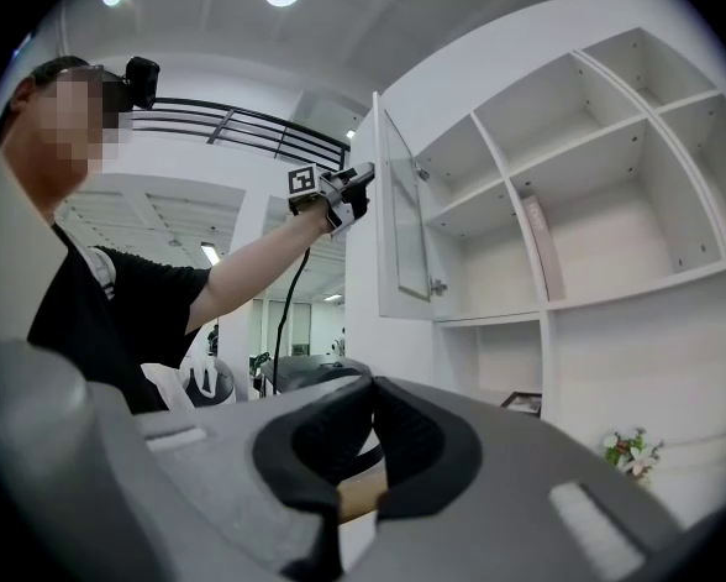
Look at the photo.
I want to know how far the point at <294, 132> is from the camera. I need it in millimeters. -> Seen from the camera, the point at <294, 132> lies at a depth of 1910 millimeters.
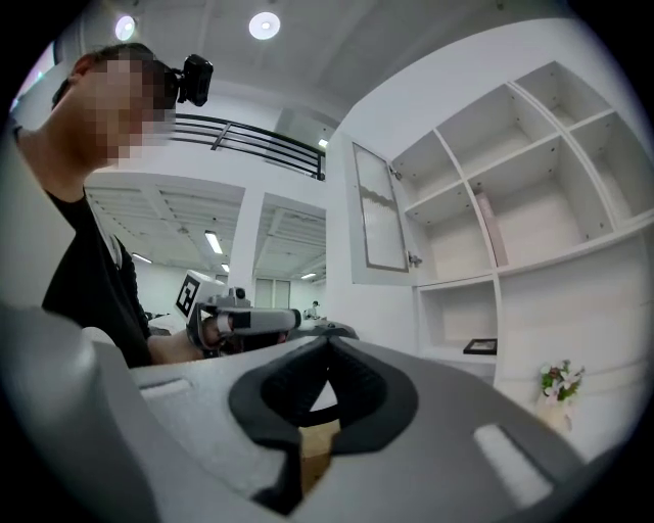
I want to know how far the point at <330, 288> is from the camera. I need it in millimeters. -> Seen from the camera, the point at <330, 288> lies at a depth of 1562 millimeters.
